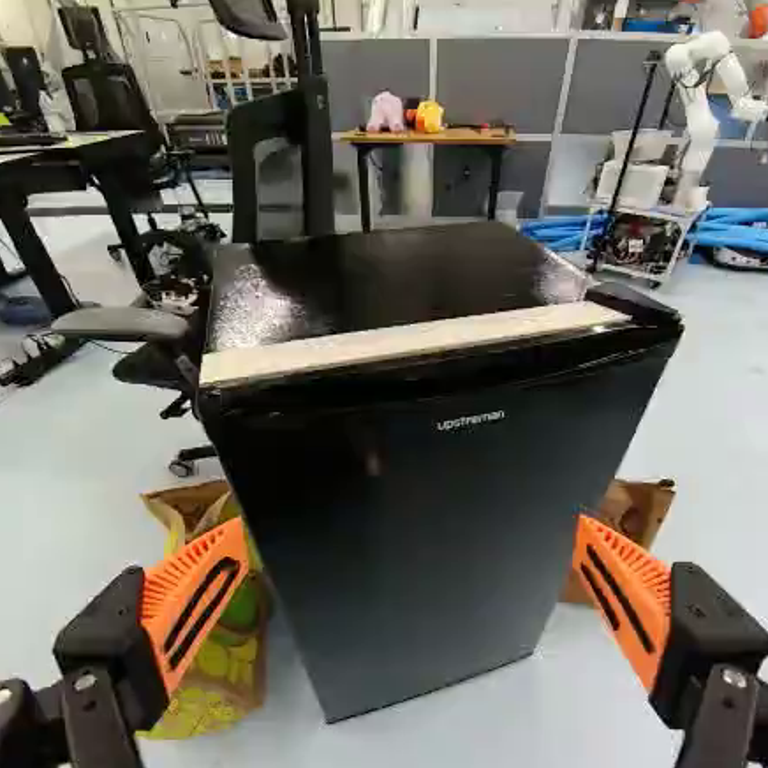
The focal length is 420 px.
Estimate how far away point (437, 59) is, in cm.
249.4
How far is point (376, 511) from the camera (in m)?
0.46
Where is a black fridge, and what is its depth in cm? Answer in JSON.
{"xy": [418, 402], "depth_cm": 37.7}
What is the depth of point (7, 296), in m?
2.56
